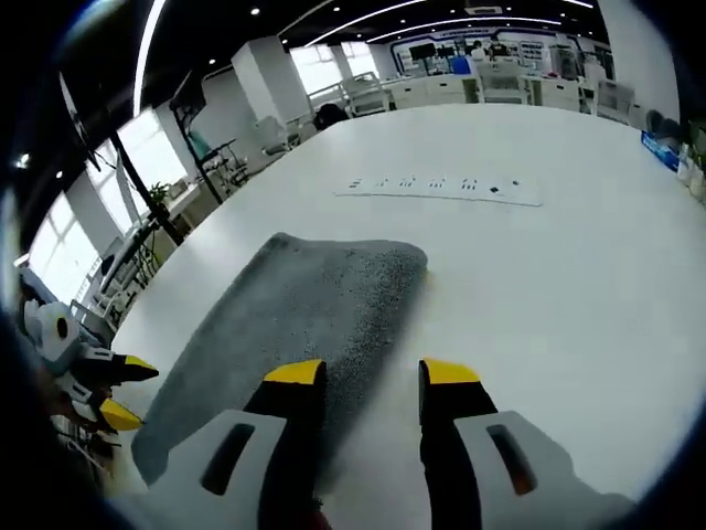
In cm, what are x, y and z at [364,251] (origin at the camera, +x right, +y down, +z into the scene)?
(-0.1, -0.5, 18.4)

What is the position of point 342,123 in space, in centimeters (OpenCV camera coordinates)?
(-9.6, -54.7, 84.1)

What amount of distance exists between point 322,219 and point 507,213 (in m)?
0.222

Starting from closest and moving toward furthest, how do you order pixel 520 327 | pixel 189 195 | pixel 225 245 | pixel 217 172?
pixel 520 327 < pixel 225 245 < pixel 189 195 < pixel 217 172

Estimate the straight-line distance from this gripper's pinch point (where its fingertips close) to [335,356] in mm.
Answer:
30

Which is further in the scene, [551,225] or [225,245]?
[225,245]

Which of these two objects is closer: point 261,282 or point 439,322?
point 439,322

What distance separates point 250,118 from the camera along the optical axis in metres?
3.845

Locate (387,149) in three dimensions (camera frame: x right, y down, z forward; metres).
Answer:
(0.043, -0.210, 0.422)

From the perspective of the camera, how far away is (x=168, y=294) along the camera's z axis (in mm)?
325

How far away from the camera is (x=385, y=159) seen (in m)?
0.386

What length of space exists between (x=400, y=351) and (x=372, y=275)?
0.186 ft

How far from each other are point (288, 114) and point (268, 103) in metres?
0.453

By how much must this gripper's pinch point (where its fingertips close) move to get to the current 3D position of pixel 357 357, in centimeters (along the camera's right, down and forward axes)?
(-1.6, 0.4, 0.1)

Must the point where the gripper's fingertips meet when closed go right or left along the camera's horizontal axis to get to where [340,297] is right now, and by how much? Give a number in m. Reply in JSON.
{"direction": "left", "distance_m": 0.029}

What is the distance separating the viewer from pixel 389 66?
4.911 m

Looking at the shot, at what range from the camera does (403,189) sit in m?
0.291

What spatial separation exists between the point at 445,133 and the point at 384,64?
264.40 inches

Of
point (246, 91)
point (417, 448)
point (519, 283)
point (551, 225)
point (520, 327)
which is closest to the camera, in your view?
point (417, 448)

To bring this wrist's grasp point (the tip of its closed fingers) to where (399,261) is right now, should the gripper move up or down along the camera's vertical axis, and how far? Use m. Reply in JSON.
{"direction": "up", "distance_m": 0.052}

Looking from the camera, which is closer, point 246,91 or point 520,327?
point 520,327

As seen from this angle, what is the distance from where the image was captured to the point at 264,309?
0.185 m

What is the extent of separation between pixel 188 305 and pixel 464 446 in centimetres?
37.3

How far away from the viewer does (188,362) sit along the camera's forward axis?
6.54 inches

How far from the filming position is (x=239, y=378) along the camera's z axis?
0.141 meters

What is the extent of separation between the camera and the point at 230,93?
3310mm

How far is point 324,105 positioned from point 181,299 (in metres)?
2.463
